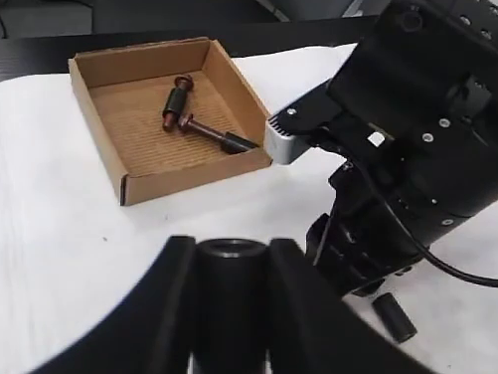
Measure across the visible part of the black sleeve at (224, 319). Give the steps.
True span ≈ 1.6 cm
Opposite edges: (197, 319), (268, 319)
Span in the image = 268 - 197 = 71 px
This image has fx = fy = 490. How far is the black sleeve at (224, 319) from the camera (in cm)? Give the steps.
Distance from the camera = focal length × true span / span in the image = 490 × 1.6 / 71 = 11.0 cm
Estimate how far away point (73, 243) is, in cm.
37.9
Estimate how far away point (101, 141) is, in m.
0.416
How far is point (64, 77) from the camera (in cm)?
50.1
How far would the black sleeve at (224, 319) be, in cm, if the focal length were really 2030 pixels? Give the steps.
Distance from the camera = focal length × true span / span in the image = 2030 × 1.6 / 71 = 45.7 cm
